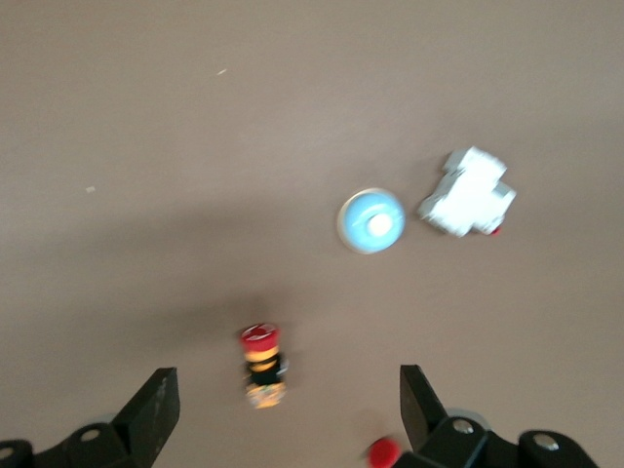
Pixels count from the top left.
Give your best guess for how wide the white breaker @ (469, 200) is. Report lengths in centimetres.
6.8 centimetres
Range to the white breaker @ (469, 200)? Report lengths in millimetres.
363 millimetres
